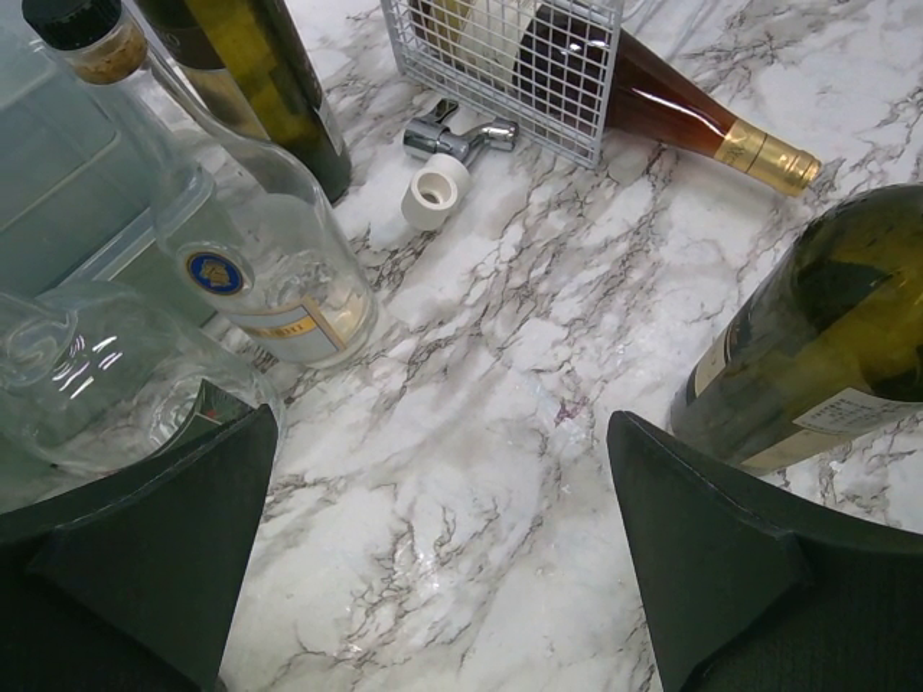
In a mirror-image copy of this photo, is the white cap near (440, 183) to the right or left of the wine bottle near (815, 364)?
A) right
B) left
Answer: A) right
Using a camera frame where z increases straight out from the lens, is the z value of the wine bottle near (815, 364) smaller than that of the white cap near (440, 183)?
A) no
B) yes
Answer: B) yes
In standard image coordinates, is the x value of the wine bottle near (815, 364) less than half the image width?
A) yes
B) no
Answer: B) no
